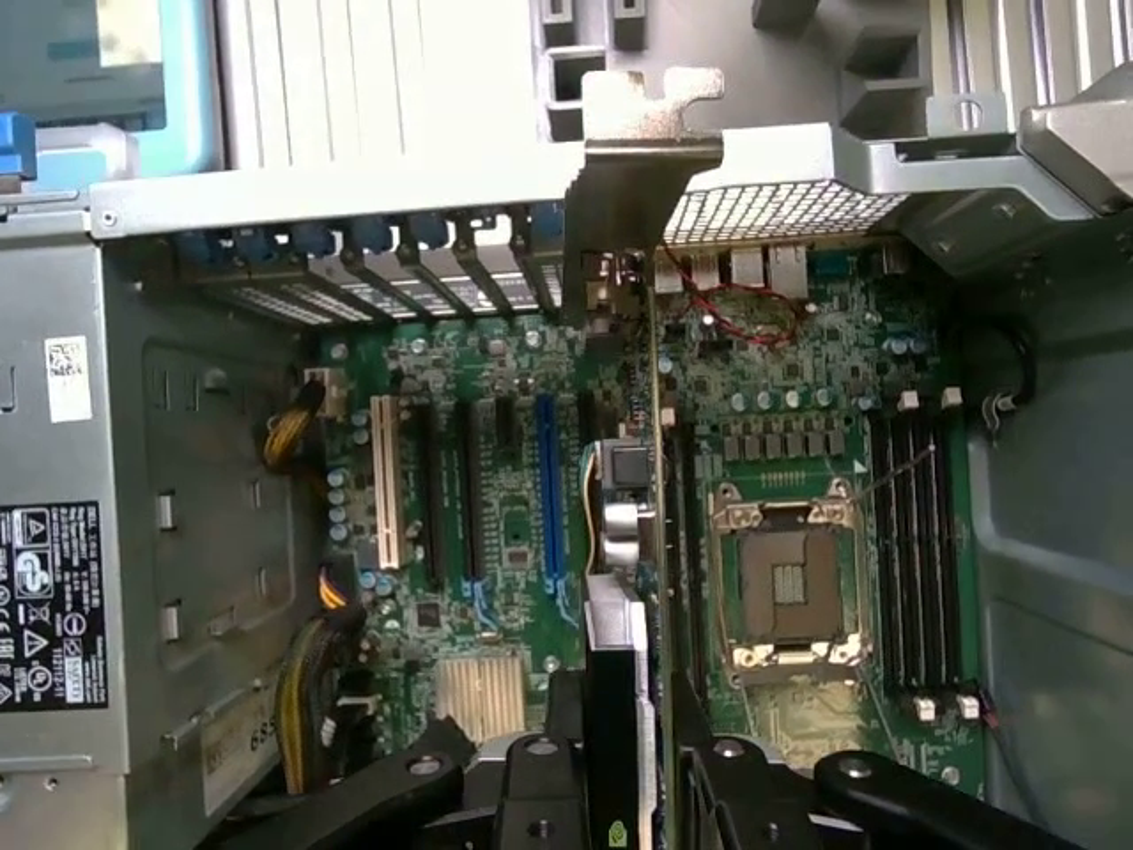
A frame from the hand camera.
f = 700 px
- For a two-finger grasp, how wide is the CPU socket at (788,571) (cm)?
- 7.5 centimetres
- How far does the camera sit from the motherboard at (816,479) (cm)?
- 34.5 centimetres
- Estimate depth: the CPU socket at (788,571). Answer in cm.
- 34.4 centimetres
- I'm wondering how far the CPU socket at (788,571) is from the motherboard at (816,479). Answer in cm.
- 4.8 centimetres
